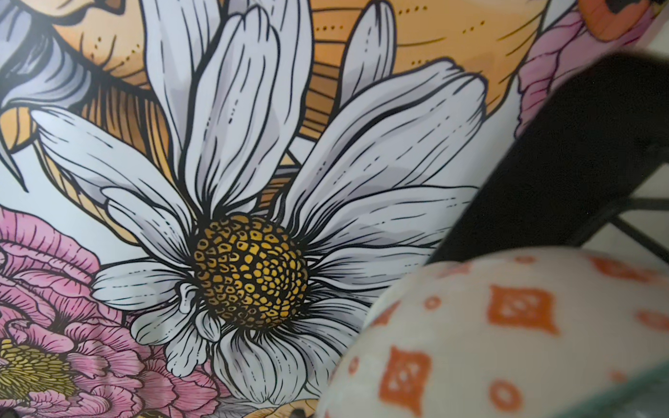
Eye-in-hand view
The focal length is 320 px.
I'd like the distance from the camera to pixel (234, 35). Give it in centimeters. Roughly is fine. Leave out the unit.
14
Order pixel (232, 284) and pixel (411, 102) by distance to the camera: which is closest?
pixel (411, 102)
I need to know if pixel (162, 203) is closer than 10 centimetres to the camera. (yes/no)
No
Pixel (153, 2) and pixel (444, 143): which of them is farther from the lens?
pixel (444, 143)
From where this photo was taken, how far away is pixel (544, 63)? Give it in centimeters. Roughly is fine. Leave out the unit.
16
